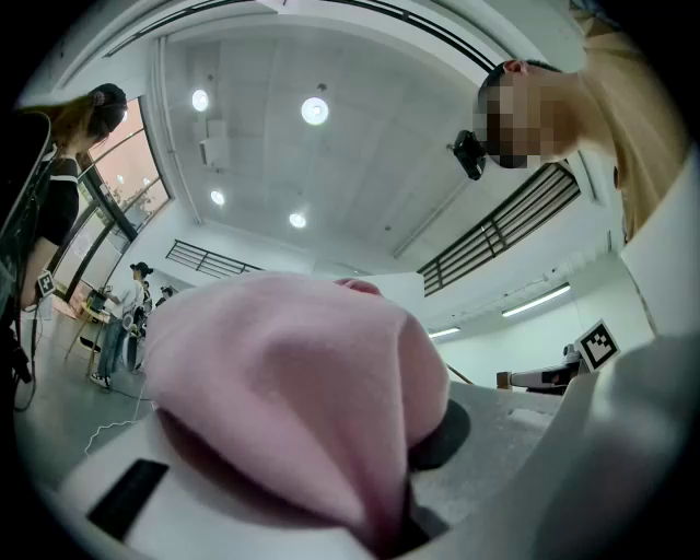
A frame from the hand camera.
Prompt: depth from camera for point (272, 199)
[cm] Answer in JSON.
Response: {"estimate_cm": 451.1}

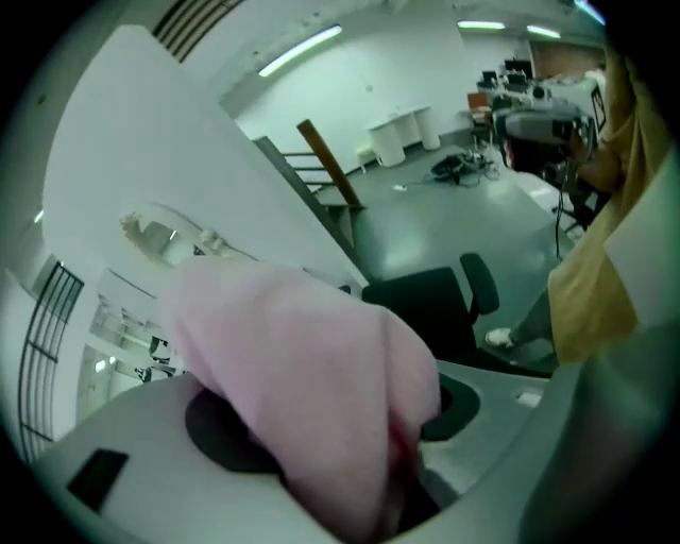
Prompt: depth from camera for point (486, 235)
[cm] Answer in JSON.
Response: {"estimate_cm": 107.3}

